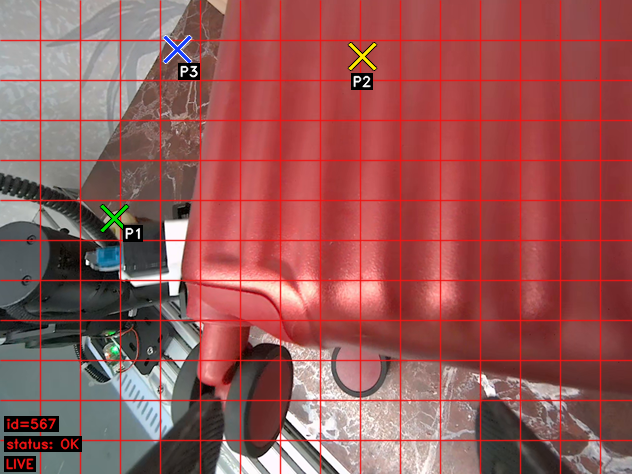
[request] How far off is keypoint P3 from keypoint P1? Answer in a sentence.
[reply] As the crow flies, keypoint P1 to keypoint P3 is 30.1 cm.
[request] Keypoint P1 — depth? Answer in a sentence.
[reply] Looking through the camera, keypoint P1 is about 54.2 cm away.
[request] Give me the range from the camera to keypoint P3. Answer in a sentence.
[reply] The camera sees keypoint P3 at a depth of 60.9 cm.
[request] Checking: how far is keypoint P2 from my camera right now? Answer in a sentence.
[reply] Along the camera's viewing axis, keypoint P2 is 14.7 cm out.
